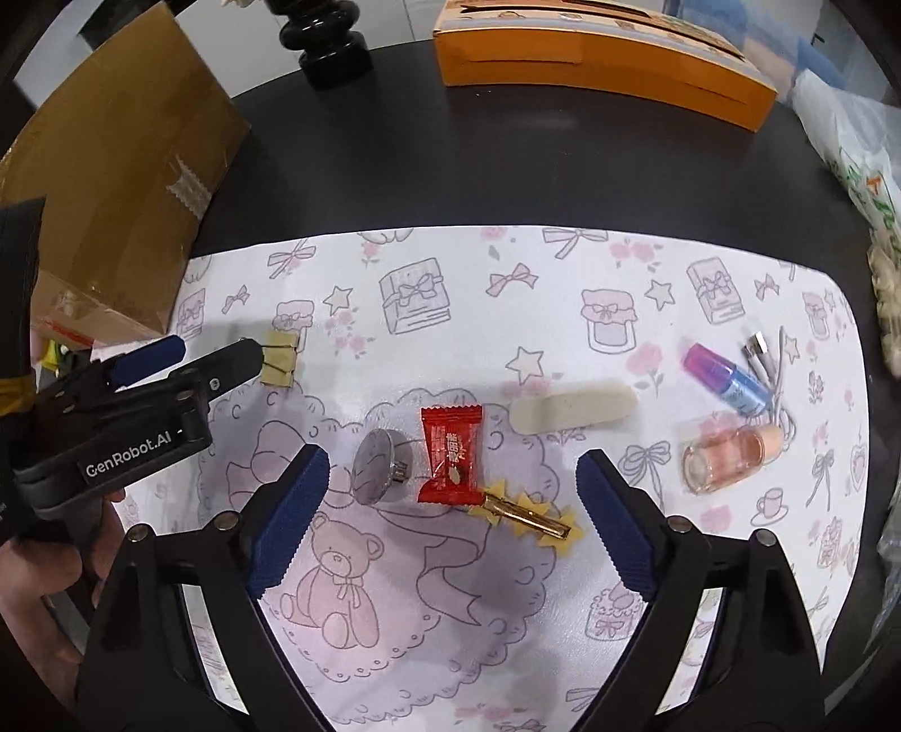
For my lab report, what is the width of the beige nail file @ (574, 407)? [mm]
17 millimeters
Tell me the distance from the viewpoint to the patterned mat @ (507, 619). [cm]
13.6 centimeters
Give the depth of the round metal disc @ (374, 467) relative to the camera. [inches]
6.3 inches
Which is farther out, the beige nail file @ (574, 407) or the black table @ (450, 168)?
the black table
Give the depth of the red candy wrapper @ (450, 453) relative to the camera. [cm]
15.2 centimeters
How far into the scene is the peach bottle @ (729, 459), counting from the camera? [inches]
5.0 inches
